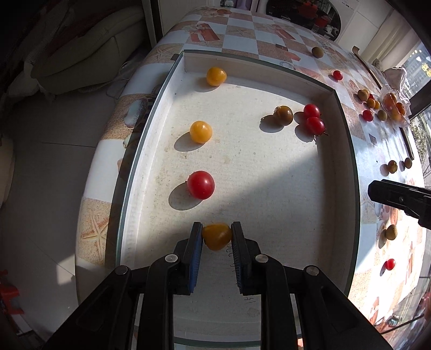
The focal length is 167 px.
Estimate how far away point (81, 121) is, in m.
0.779
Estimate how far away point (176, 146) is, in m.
0.155
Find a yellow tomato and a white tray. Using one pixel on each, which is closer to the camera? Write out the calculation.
Yellow tomato: at (217, 236), depth ≈ 11.1 cm
White tray: at (347, 167), depth ≈ 13.9 cm
Depths: 11.1 < 13.9
Closer to the camera: yellow tomato
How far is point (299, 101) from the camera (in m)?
0.185
